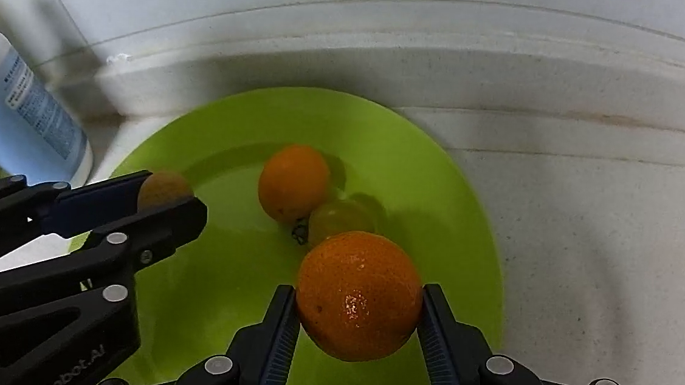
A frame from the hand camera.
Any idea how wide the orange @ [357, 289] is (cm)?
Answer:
Probably around 3.6 centimeters.
